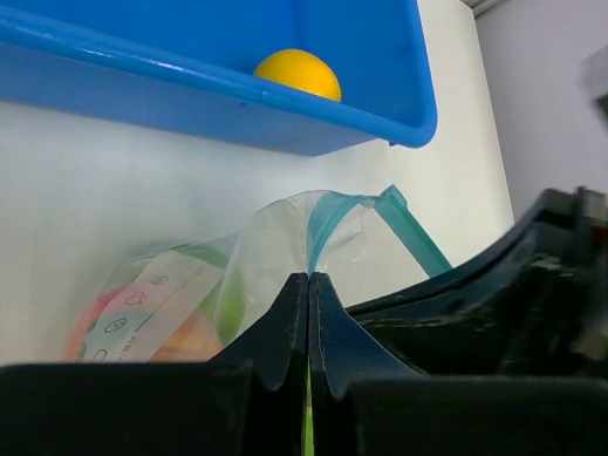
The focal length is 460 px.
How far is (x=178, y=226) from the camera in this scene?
0.358 metres

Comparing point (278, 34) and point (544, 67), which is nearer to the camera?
point (278, 34)

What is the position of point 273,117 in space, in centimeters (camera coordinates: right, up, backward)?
(-2.2, 8.1, -33.8)

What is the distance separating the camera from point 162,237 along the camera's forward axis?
347 mm

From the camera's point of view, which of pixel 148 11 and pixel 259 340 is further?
pixel 148 11

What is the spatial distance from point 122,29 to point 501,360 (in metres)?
0.359

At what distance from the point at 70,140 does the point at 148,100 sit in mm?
68

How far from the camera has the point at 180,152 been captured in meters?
0.375

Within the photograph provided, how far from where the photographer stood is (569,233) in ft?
0.479

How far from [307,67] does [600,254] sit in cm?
29.5

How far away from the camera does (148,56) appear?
0.234 metres

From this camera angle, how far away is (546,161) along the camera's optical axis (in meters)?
0.745

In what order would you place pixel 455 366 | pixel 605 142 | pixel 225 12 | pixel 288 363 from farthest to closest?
1. pixel 605 142
2. pixel 225 12
3. pixel 455 366
4. pixel 288 363

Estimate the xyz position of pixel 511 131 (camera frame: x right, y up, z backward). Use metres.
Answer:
(0.362, 0.167, -0.793)

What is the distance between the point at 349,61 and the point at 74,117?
26.1 cm

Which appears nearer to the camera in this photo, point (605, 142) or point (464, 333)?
point (464, 333)

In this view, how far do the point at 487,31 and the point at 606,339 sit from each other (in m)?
0.867

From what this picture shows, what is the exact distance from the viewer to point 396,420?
0.105 feet

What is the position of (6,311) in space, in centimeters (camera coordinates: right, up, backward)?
(-17.9, -5.0, -27.3)

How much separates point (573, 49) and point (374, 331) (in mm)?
750

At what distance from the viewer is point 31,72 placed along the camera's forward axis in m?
0.255

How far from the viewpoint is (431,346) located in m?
0.174

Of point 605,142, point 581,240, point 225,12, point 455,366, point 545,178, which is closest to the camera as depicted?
point 581,240
